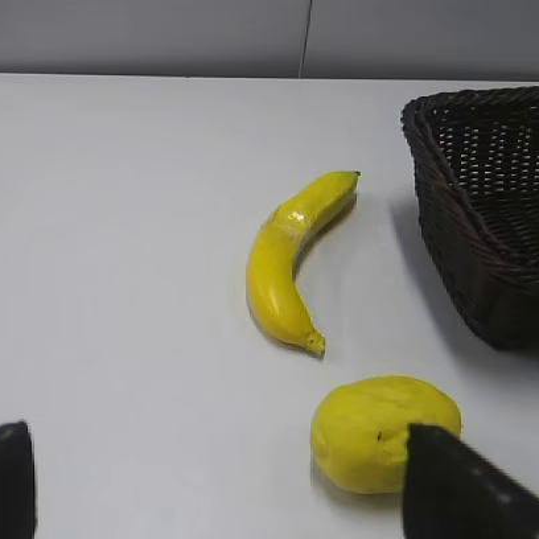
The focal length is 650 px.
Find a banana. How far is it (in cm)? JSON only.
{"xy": [278, 307], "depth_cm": 44.8}
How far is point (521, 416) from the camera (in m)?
0.410
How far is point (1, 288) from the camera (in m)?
0.499
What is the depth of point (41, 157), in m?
0.617
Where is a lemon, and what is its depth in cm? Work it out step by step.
Location: (359, 426)
Endpoints: (328, 477), (426, 383)
Apparent size = √((426 - 328)² + (477 - 383)²) = 136 px
Physical size ≈ 7.6 cm
Depth = focal length · physical size / apparent size = 650 · 7.6 / 136 = 36.3 cm
